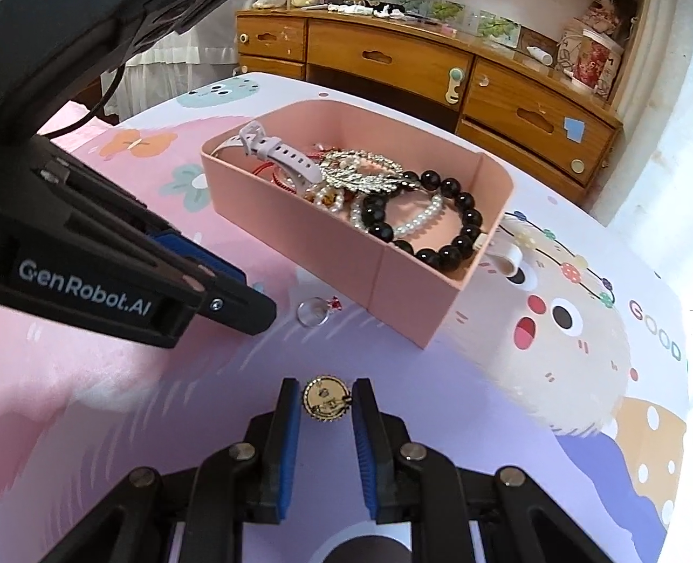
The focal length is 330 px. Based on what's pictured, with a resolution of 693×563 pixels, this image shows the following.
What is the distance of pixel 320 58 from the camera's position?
79.5 cm

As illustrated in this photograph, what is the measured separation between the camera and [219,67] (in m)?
1.013

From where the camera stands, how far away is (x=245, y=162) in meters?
0.212

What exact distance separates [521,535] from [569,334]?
171 mm

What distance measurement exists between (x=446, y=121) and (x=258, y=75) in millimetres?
488

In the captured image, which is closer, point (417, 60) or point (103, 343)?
point (103, 343)

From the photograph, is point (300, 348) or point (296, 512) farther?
point (300, 348)

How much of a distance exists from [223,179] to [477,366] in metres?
0.174

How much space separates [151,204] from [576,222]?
37.0 centimetres

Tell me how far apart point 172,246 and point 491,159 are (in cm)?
20.0

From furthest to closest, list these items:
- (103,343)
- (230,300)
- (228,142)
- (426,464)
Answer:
(228,142) → (103,343) → (230,300) → (426,464)

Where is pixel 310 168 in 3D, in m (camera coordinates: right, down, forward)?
(-0.019, -0.063, 0.176)

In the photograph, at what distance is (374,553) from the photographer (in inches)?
3.83

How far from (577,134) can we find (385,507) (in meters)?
0.750

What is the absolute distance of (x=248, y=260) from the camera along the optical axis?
0.607 ft

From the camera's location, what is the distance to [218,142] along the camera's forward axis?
19.1cm

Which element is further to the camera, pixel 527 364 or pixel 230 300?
pixel 527 364

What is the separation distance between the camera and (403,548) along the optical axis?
0.324 feet

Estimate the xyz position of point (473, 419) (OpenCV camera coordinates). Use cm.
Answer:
(6.1, 6.4, 13.8)

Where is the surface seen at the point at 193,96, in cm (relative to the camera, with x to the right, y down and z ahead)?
(-20.1, -25.7, 36.3)

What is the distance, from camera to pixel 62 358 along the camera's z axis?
0.129m

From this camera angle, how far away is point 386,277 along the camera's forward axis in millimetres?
145

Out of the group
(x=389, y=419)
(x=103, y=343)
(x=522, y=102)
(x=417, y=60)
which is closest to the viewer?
(x=389, y=419)
